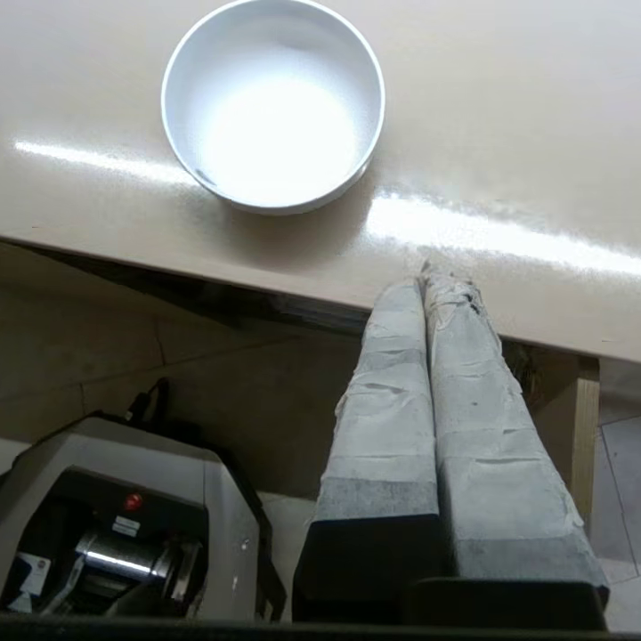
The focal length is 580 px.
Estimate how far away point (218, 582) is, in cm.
99.8
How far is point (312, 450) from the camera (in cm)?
127.3
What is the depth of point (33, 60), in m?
0.37
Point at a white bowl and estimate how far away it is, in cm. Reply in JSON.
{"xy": [272, 92], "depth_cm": 35.3}
